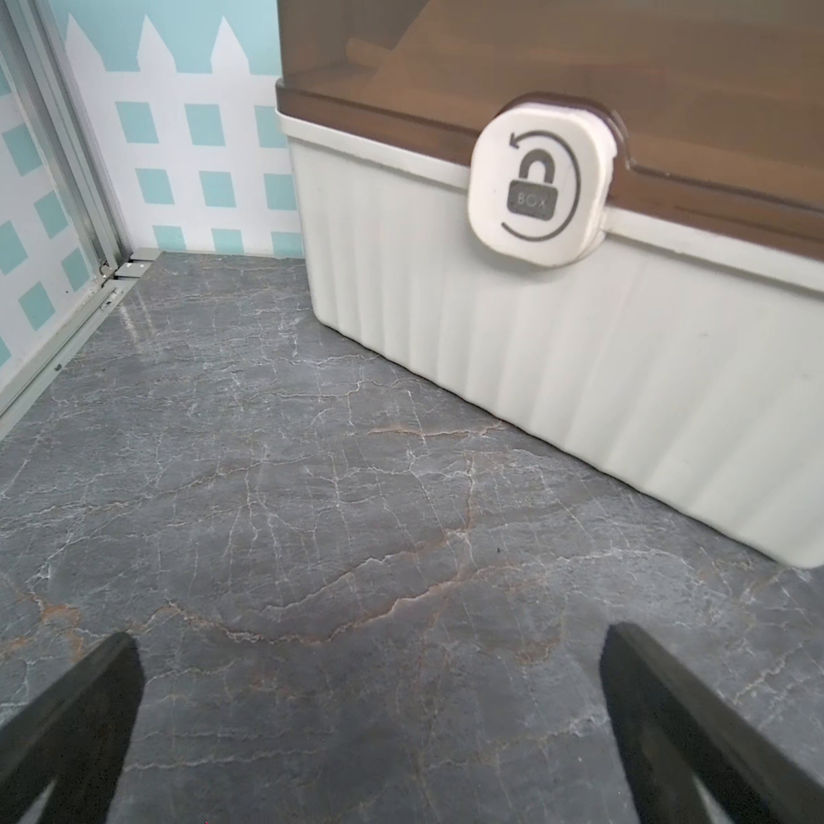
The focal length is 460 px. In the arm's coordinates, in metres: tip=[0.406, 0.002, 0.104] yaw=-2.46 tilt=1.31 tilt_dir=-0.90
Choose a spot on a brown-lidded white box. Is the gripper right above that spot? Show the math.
Brown-lidded white box: at (631, 322)
Where the gripper would land: (364, 778)
Offset right in the image ~ 0.104 m
Offset up in the image ~ 0.116 m
Image right, in the arm's axes = (cos(yaw), sin(yaw)) = (cos(-2.46), sin(-2.46)) = (-0.777, -0.630)
Image up, in the arm's axes = (-sin(yaw), cos(yaw)) = (0.630, -0.777)
Move = offset right * image right + offset up * image up = 0.104 * (-0.777, -0.630) + 0.116 * (0.630, -0.777) = (-0.008, -0.156) m
New position = tip + move = (0.406, 0.002) + (-0.008, -0.156) = (0.398, -0.154) m
Distance to move = sqrt((-0.008)**2 + (-0.156)**2) = 0.156 m
Lined up (within 0.02 m)? 0.156 >= 0.02, so no
